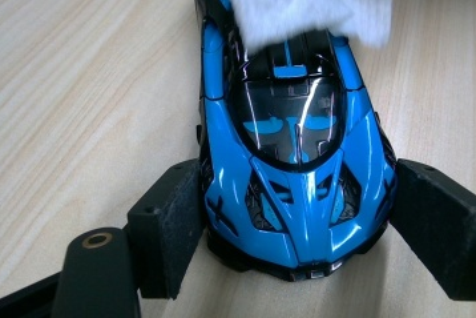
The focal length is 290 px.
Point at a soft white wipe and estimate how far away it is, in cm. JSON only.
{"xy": [273, 19], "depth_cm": 9.2}
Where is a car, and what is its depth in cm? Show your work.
Location: (298, 160)
Edges: (295, 36), (298, 280)
Apparent size = √((298 − 295)² + (280 − 36)²) = 244 px
Actual size ≈ 7.7 cm
Depth = focal length × actual size ÷ apparent size = 290 × 7.7 ÷ 244 = 9.2 cm
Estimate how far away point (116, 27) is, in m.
0.151
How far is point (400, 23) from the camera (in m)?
0.165
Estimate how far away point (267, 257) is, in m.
0.081
